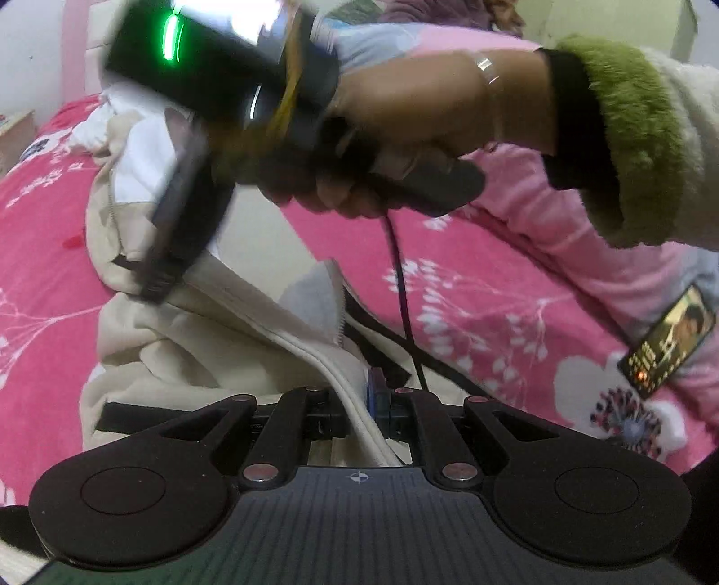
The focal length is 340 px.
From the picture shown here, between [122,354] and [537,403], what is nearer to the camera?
[122,354]

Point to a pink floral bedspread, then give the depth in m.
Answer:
[472, 279], 0.375 m

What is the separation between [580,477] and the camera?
51 millimetres

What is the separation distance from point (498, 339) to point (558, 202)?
206 millimetres

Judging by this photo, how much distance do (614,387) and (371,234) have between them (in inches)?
13.61

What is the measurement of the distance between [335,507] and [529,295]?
385 millimetres

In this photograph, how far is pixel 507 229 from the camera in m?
0.458

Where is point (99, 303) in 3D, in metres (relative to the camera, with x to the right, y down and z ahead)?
(-0.245, 0.010, 0.247)

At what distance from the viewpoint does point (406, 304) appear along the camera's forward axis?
1.067 feet

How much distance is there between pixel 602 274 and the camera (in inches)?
14.23

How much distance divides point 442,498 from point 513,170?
0.427 metres

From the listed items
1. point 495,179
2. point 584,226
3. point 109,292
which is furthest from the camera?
point 495,179

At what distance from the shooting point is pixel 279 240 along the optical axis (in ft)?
1.148

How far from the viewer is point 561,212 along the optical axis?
36.9 cm

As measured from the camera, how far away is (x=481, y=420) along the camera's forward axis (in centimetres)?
8.0

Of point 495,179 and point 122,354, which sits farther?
point 495,179

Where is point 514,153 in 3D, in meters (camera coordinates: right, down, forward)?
(0.198, -0.178, 0.373)

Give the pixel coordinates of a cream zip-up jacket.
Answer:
[188, 341]

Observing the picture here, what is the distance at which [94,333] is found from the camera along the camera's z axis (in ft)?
0.732
